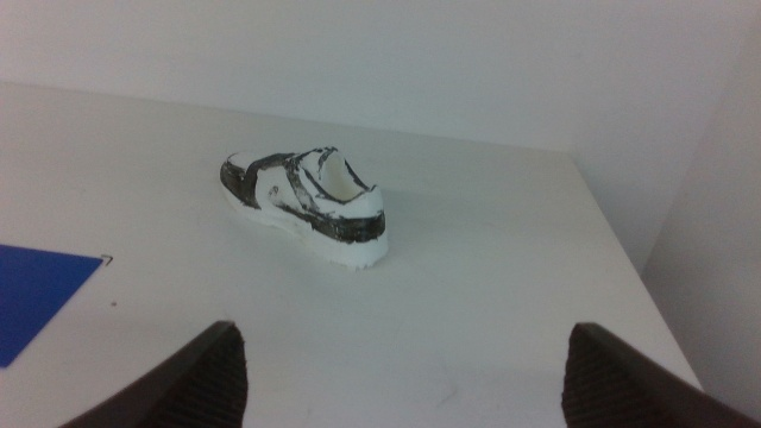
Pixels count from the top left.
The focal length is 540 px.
[request] How broad is the shoe?
(a) 52 mm
(b) 176 mm
(c) 78 mm
(d) 117 mm
[reply] (c)
[request] What's the distance from my viewpoint to the mat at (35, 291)?
(a) 345 mm
(b) 1449 mm
(c) 708 mm
[reply] (a)
[request] Judging from the image, how far is the shoe at (307, 203) from the mat?
(a) 183 mm
(b) 308 mm
(c) 109 mm
(d) 65 mm
[reply] (a)
